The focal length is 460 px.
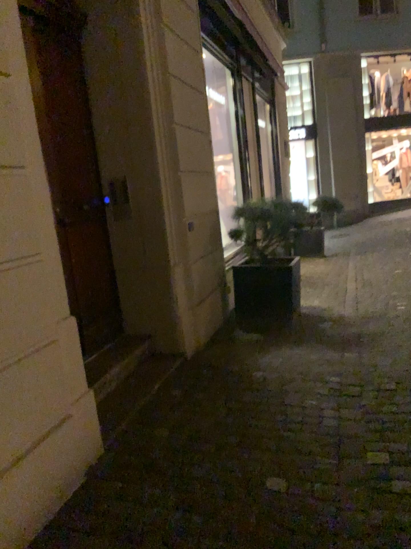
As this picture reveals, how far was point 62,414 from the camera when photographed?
212cm

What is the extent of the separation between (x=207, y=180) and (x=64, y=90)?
5.63ft

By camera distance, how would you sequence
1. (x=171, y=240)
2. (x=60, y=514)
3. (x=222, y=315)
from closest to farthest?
1. (x=60, y=514)
2. (x=171, y=240)
3. (x=222, y=315)

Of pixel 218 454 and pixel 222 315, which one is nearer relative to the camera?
pixel 218 454

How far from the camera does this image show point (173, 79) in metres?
3.84

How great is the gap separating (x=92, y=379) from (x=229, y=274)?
2054 millimetres

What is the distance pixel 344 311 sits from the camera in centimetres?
471

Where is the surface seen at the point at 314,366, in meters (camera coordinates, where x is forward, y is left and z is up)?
(3.36, -0.81, -0.72)

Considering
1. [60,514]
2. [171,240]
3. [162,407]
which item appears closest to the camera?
[60,514]

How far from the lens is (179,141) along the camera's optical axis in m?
3.93

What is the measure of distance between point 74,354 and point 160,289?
1528 mm

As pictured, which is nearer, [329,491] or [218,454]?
[329,491]

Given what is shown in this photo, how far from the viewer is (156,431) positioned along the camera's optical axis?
2.58 meters

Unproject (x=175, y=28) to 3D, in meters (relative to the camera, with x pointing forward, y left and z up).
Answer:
(3.89, 0.25, 2.04)

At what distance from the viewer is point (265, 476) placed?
6.94ft

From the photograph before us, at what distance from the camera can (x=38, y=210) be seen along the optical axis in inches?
82.0

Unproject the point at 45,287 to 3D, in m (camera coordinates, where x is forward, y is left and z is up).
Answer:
(2.06, 0.72, -0.08)

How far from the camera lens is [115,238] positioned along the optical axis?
379 centimetres

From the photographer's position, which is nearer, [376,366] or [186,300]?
[376,366]

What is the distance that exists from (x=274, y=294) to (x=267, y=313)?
0.23m

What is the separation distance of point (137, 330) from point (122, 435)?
4.45 feet

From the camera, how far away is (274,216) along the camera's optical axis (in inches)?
186

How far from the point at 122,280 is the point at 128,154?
3.38ft
